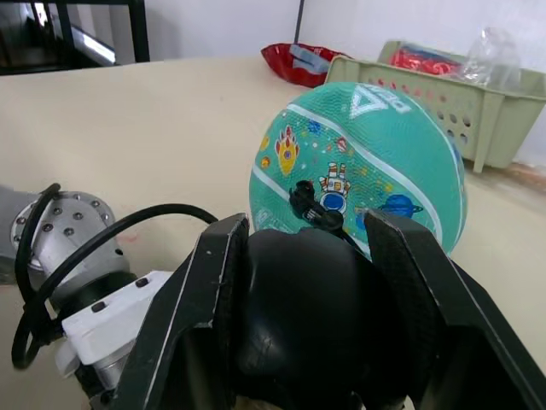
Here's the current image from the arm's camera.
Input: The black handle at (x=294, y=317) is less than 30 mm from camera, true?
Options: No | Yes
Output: No
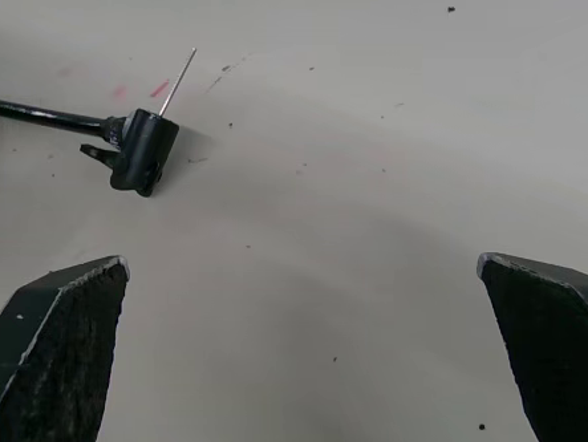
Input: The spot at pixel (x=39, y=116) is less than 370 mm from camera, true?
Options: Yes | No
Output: Yes
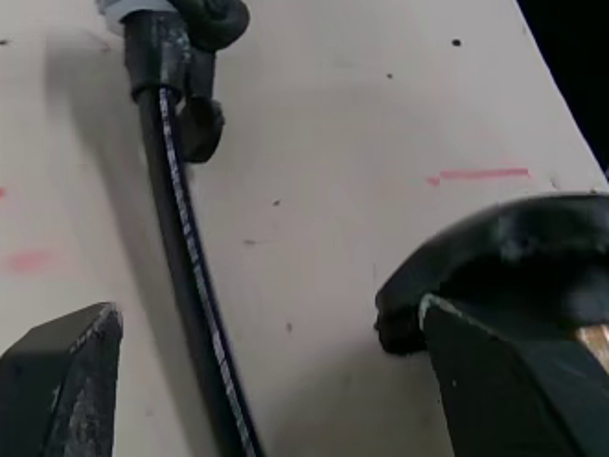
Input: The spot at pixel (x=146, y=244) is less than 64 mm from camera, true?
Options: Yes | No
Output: No
